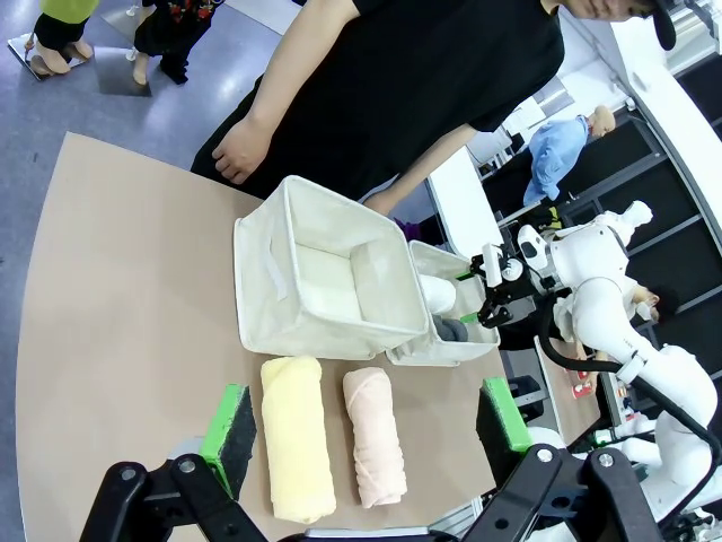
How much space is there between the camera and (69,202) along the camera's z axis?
419 mm

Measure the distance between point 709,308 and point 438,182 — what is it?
3.892 metres

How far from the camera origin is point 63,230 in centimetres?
40.2

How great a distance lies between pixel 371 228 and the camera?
0.723 m

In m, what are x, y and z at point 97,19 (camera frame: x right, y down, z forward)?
(-1.358, -1.336, 1.503)

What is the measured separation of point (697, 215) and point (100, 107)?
5.213 metres

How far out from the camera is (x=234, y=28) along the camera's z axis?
240.3 centimetres

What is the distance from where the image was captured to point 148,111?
159.4 cm

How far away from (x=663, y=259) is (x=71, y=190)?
493.6cm

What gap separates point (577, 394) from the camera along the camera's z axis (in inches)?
81.30

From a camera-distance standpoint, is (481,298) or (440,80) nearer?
(440,80)

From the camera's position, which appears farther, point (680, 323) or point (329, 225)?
point (680, 323)

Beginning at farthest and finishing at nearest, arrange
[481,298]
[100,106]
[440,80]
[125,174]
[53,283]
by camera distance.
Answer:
[100,106] > [481,298] > [440,80] > [125,174] > [53,283]

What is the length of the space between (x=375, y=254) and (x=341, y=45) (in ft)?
1.238

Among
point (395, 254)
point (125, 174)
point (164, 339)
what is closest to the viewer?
point (164, 339)

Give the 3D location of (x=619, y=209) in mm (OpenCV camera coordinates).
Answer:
(3060, -799, 4094)

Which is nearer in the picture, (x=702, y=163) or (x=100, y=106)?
(x=100, y=106)

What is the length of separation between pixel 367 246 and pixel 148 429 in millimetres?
505

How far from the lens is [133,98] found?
1.552 metres

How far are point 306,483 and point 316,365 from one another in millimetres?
161

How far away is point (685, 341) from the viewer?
333.3 cm

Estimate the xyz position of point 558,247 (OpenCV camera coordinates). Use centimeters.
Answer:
(35.0, -5.2, 66.0)

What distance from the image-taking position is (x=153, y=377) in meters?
0.426
